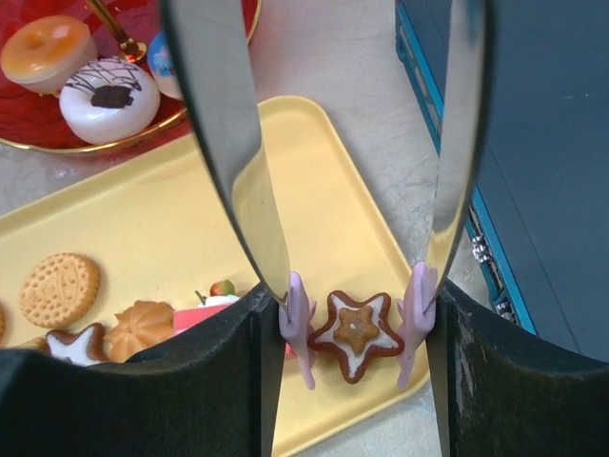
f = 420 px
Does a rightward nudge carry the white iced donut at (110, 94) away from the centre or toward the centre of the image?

toward the centre

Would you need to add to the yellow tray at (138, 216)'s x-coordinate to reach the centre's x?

yes

